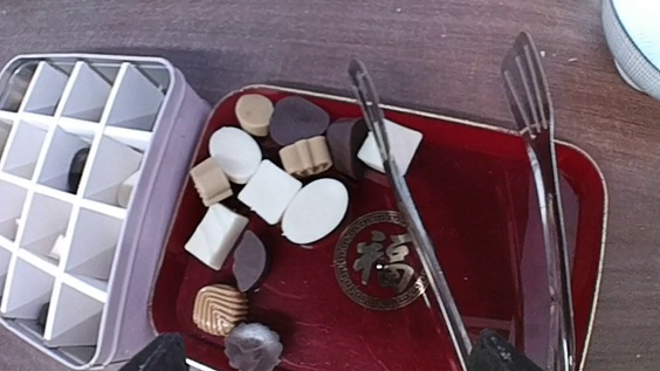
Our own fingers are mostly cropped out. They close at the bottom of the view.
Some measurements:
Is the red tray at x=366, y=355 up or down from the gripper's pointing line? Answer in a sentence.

To aim directly at the red tray at x=366, y=355, the end effector must shift, in its own frame, down.

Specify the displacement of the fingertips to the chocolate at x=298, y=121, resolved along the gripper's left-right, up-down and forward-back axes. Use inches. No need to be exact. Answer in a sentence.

The fingertips need to go 1 in to the left, 0 in up and 6 in forward.

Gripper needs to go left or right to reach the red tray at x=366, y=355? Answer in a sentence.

It's right for the red tray.

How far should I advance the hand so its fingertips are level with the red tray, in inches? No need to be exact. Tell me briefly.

Estimated 3 in.

